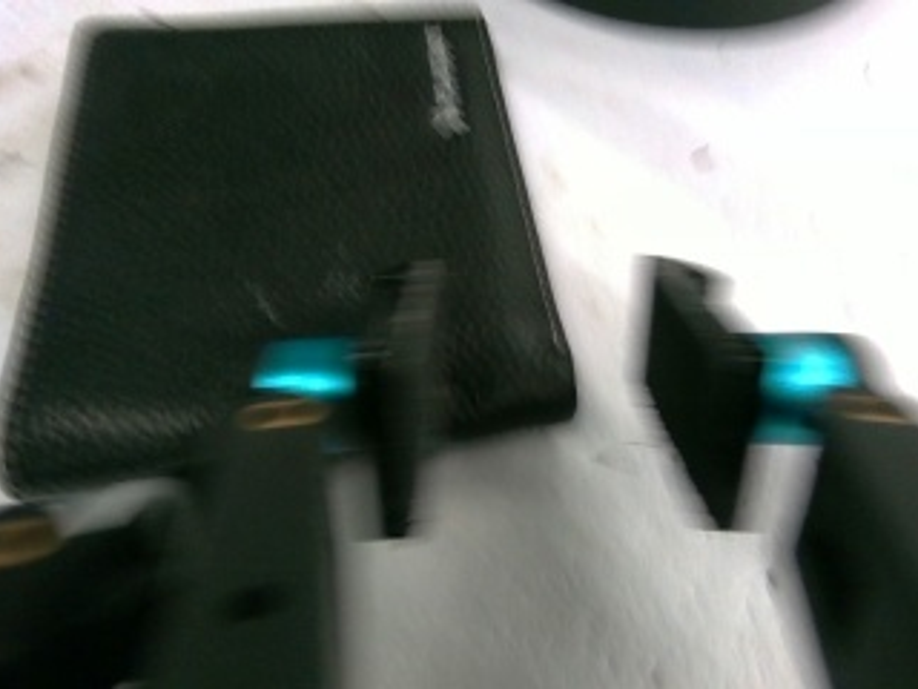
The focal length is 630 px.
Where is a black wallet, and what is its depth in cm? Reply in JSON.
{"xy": [291, 162], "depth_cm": 13.3}
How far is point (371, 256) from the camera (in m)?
0.115
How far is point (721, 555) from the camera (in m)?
0.112
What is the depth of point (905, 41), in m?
0.178
